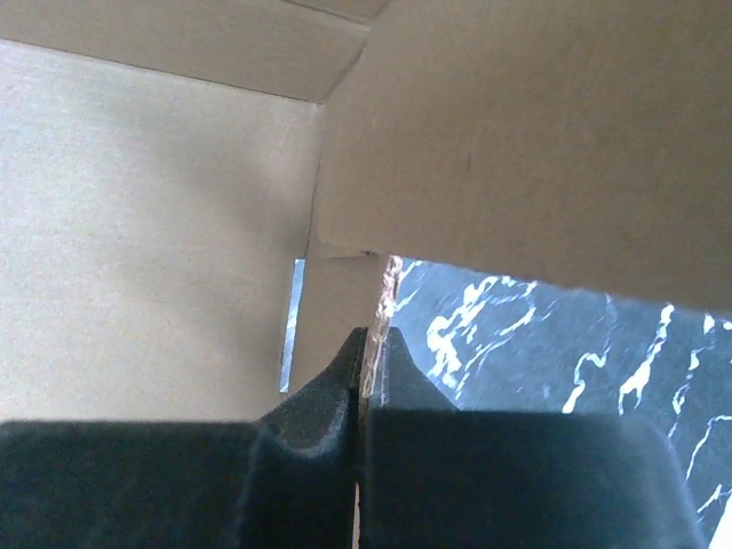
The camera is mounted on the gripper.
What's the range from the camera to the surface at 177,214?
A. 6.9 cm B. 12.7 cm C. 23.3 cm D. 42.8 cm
C
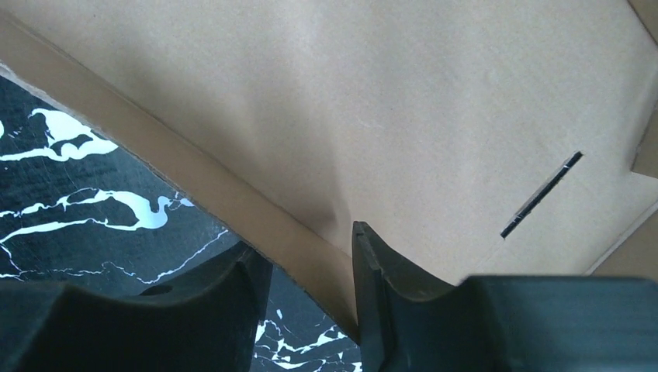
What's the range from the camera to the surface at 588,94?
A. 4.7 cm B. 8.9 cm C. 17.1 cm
C
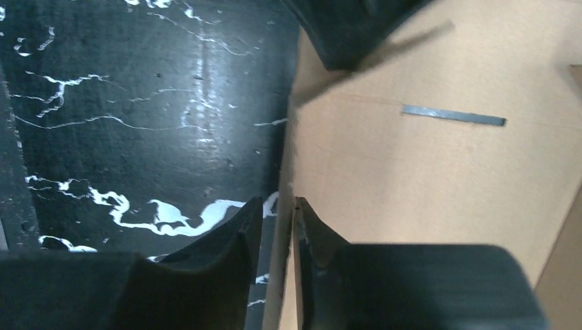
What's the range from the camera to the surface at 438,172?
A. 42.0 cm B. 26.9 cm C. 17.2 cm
C
